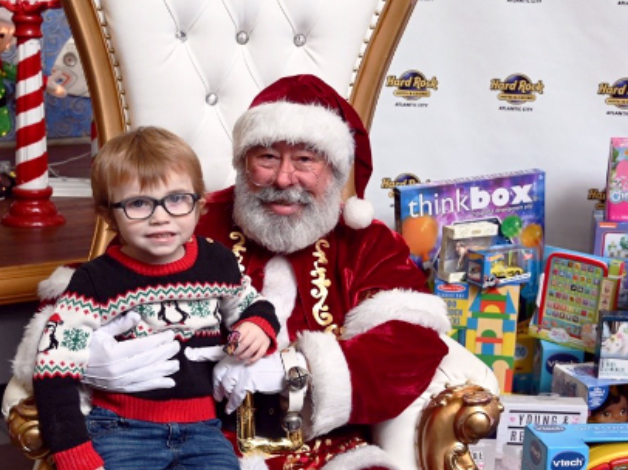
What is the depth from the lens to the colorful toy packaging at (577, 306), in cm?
288.3
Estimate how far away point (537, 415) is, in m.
2.65
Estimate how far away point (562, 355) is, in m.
2.91
